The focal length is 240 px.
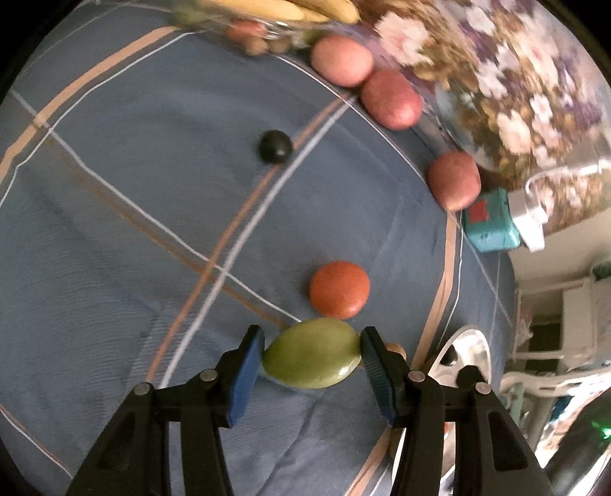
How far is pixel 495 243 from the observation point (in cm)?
28.5

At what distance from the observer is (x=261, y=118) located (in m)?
0.159

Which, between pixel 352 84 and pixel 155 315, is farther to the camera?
pixel 352 84

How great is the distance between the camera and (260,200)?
5.99 inches

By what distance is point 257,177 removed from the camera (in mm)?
153

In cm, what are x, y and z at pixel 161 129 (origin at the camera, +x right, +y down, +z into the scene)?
(-10.4, -9.8, 12.0)

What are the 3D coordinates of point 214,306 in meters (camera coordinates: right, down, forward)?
(-0.056, 0.022, 0.130)

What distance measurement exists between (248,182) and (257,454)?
192 millimetres

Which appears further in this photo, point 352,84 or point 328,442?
point 352,84

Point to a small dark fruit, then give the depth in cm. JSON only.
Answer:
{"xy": [275, 146], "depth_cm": 14.8}

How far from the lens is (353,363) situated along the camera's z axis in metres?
0.111

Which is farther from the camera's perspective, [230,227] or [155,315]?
[230,227]

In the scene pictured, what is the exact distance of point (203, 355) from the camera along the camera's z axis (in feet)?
0.400

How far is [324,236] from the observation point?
0.566 ft

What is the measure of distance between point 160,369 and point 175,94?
198mm

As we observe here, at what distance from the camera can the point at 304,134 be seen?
17.6 cm

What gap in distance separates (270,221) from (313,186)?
1.88 inches

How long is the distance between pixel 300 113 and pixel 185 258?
0.512 feet

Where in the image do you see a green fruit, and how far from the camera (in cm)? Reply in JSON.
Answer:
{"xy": [312, 353], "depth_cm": 10.6}

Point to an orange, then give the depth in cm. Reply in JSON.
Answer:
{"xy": [339, 289], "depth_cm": 13.9}
